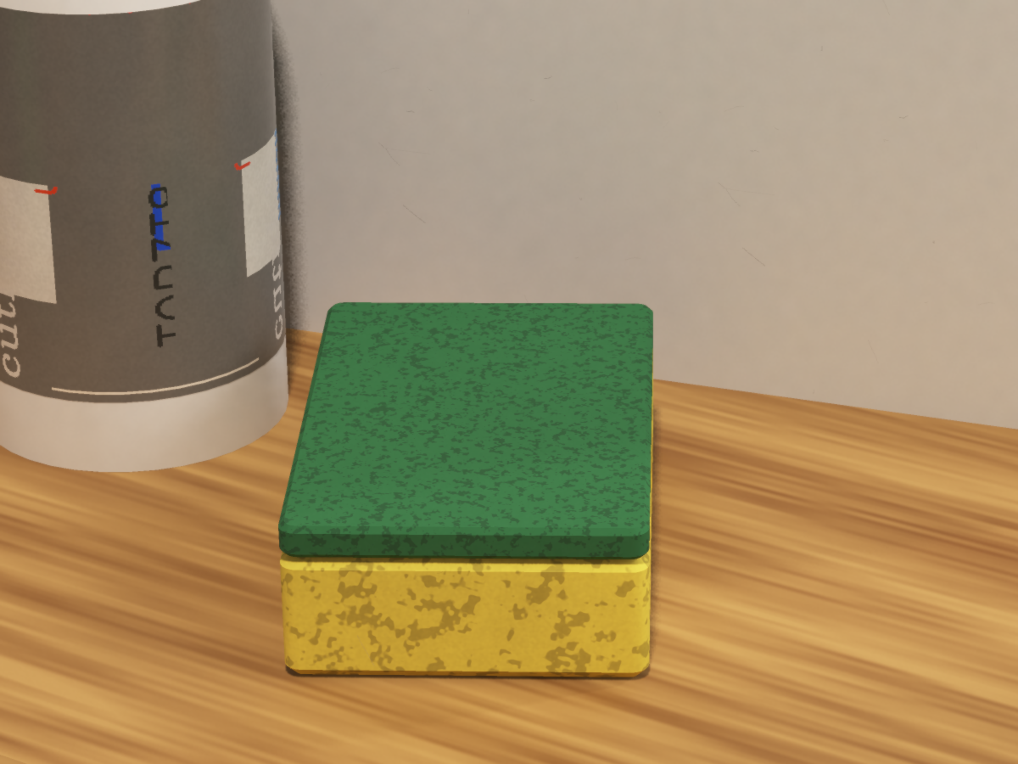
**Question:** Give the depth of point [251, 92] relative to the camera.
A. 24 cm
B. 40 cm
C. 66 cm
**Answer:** C

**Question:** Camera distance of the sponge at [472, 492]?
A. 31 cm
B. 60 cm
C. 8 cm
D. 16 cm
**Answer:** B

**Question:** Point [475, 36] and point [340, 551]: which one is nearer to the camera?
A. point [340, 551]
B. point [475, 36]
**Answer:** A

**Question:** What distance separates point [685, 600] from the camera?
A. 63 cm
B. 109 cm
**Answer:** A

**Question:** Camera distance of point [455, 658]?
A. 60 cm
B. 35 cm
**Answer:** A

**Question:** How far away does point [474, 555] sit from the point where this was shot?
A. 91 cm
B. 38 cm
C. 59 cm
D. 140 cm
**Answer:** C

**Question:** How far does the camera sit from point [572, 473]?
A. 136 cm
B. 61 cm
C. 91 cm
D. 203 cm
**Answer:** B

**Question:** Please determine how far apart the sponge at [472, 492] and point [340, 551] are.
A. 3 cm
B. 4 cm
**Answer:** A

